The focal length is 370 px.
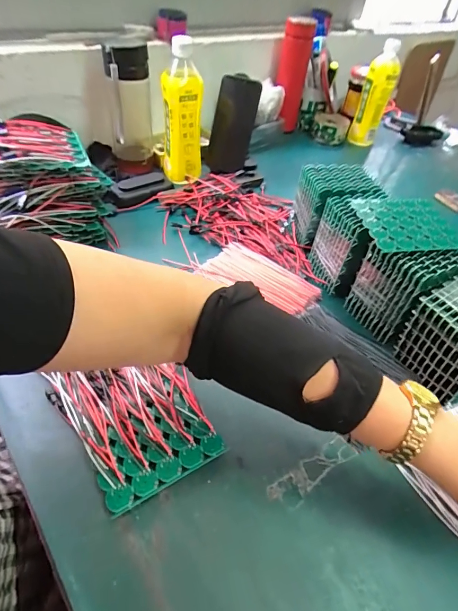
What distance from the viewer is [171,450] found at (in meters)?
0.329

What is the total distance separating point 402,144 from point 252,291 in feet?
2.899

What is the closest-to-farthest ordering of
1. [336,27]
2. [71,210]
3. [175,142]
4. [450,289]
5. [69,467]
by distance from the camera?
[69,467] → [450,289] → [71,210] → [175,142] → [336,27]

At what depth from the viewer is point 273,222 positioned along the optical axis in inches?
22.98

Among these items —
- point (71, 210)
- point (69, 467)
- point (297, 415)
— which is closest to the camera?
point (297, 415)

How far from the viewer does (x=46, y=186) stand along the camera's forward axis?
48.7 centimetres

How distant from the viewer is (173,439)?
336mm

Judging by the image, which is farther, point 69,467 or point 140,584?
point 69,467

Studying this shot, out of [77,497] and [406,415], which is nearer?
[406,415]

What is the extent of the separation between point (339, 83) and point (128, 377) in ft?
3.296

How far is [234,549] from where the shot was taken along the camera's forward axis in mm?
287

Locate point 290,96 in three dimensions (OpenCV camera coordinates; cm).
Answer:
(13.5, -46.0, 81.2)

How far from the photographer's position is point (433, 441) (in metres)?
0.248

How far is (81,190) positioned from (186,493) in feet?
1.408

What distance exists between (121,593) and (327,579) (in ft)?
0.495

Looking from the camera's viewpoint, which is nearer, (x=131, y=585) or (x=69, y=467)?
(x=131, y=585)

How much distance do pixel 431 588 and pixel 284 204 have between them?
56.6 centimetres

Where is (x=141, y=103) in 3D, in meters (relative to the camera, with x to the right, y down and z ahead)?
(-0.159, -0.367, 0.670)

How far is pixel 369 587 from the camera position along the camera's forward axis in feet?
0.902

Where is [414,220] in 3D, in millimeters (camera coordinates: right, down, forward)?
(217, -99, 432)

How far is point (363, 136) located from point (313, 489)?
0.825m

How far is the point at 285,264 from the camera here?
54.1cm

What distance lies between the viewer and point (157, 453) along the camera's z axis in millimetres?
326
